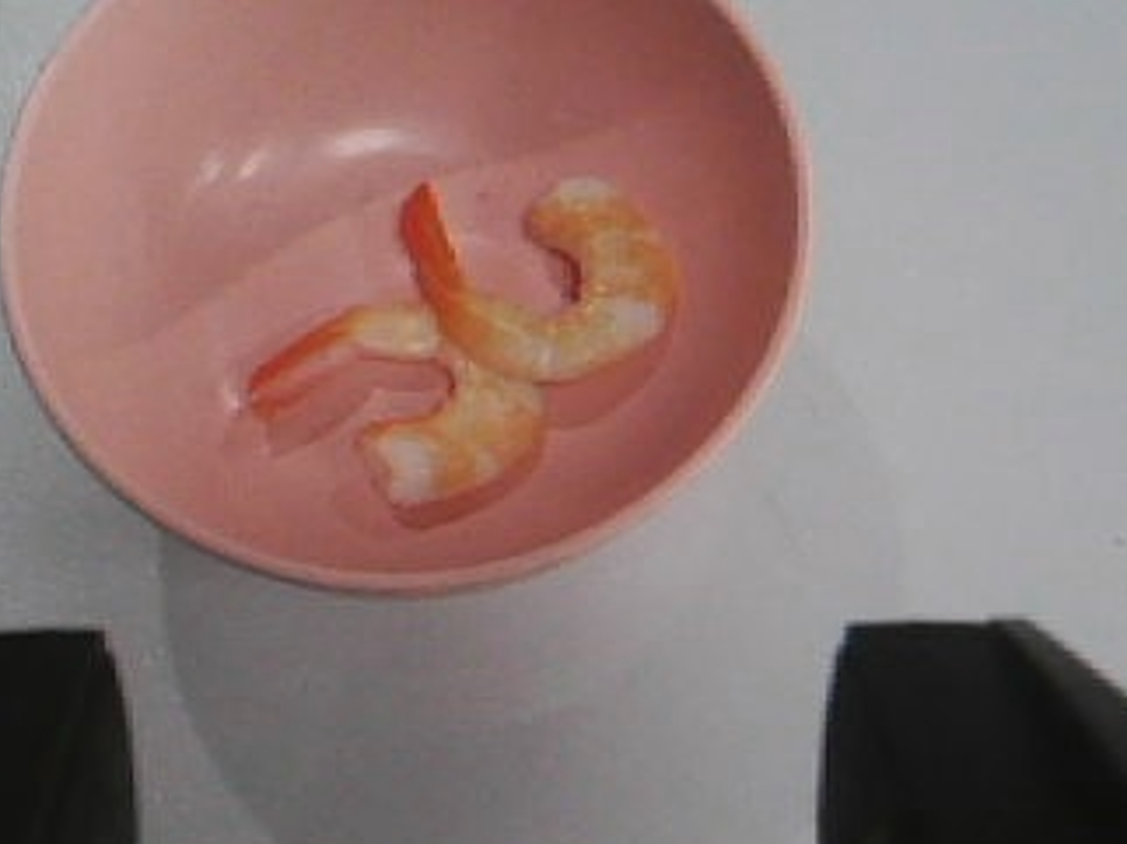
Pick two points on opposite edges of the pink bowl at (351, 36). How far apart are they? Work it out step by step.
Physical span: about 13.2 cm
Edge pixels: (1, 229), (806, 229)
Apparent span = 806 - 1 = 805 px
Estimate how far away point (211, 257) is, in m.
0.329
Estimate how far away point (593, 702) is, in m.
0.308
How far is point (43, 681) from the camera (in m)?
0.113
